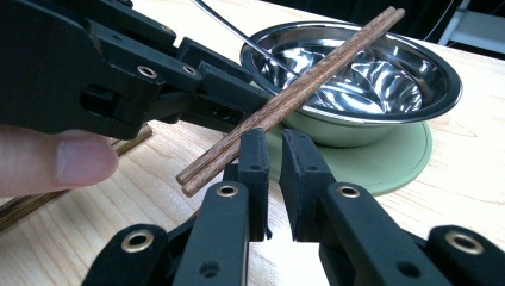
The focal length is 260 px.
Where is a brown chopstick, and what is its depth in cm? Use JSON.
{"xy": [203, 169], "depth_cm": 9.8}
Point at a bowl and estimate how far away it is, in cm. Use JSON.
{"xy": [394, 88], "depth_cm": 19.1}
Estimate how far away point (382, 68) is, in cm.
20.2
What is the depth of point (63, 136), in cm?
7.1
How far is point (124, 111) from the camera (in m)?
0.066
